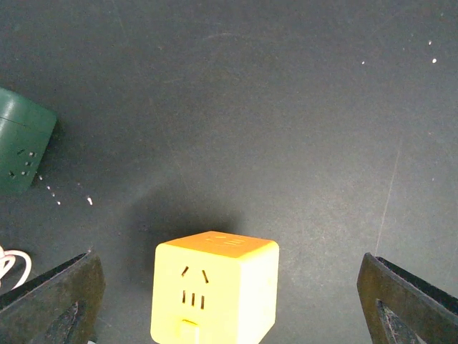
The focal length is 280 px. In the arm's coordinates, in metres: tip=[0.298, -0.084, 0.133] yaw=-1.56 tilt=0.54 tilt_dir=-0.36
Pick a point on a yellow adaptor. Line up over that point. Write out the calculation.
Yellow adaptor: pixel (215, 283)
Spot straight below the gripper: (198, 225)
Offset right in the image: about 0.003 m
Offset up in the image: about -0.022 m
Image right, in the arm's axes = (cos(yaw), sin(yaw)) = (cos(-1.56), sin(-1.56)) = (0.011, -1.000)
Image up, in the arm's axes = (-sin(yaw), cos(yaw)) = (1.000, 0.011)
Move = offset right * image right + offset up * image up = 0.003 * (0.011, -1.000) + (-0.022) * (1.000, 0.011) = (-0.022, -0.003) m
Goal = tip + move = (0.298, -0.084) + (-0.022, -0.003) = (0.276, -0.087) m
Length of the move = sqrt((-0.022)^2 + (-0.003)^2) = 0.022 m
Lined up before the move (within 0.02 m)? 0.022 >= 0.02, so no
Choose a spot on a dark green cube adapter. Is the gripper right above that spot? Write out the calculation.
Dark green cube adapter: pixel (27, 125)
Spot straight below the gripper: (198, 225)
Offset right in the image: about -0.101 m
Offset up in the image: about 0.063 m
Image right, in the arm's axes = (cos(yaw), sin(yaw)) = (cos(-1.56), sin(-1.56)) = (0.011, -1.000)
Image up, in the arm's axes = (-sin(yaw), cos(yaw)) = (1.000, 0.011)
Move = offset right * image right + offset up * image up = -0.101 * (0.011, -1.000) + 0.063 * (1.000, 0.011) = (0.062, 0.102) m
Goal = tip + move = (0.298, -0.084) + (0.062, 0.102) = (0.360, 0.018) m
Length of the move = sqrt(0.062^2 + 0.102^2) = 0.119 m
Lined up (within 0.02 m)? 0.119 >= 0.02, so no
